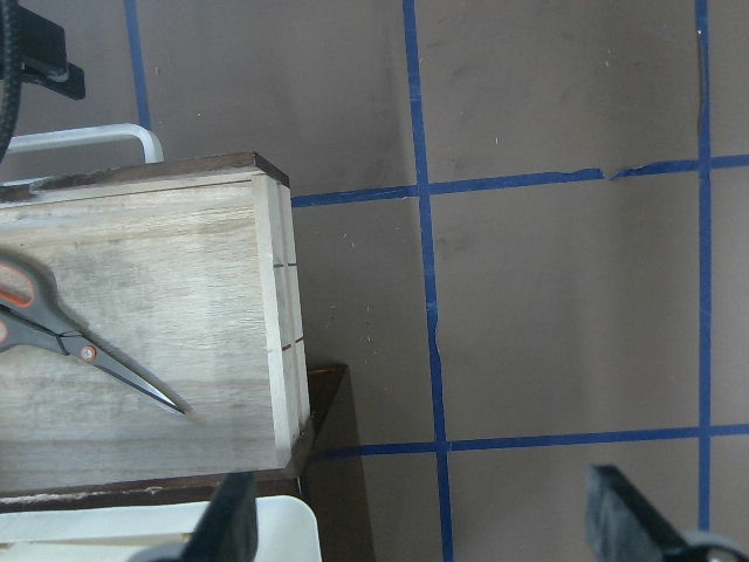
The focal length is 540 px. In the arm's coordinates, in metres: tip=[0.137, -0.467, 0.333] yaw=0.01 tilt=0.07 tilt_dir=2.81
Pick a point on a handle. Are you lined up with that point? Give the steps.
Handle: pixel (40, 309)
Spot straight below the gripper: (418, 317)
Gap right in the picture ≈ -0.267 m
Gap up in the picture ≈ 0.028 m
Picture right, in the arm's axes = (cos(yaw), sin(yaw)) = (cos(0.01), sin(0.01)) = (1.000, 0.010)
Picture up, in the arm's axes = (-sin(yaw), cos(yaw)) = (-0.010, 1.000)
Move = gap right × picture right + gap up × picture up = -0.267 × (1.000, 0.010) + 0.028 × (-0.010, 1.000) = (-0.267, 0.025) m
Goal = tip + move = (0.137, -0.467) + (-0.267, 0.025) = (-0.130, -0.442) m
Distance to move = √((-0.267)² + 0.025²) = 0.268 m
Lined up (within 0.02 m)? 0.268 ≥ 0.02, so no
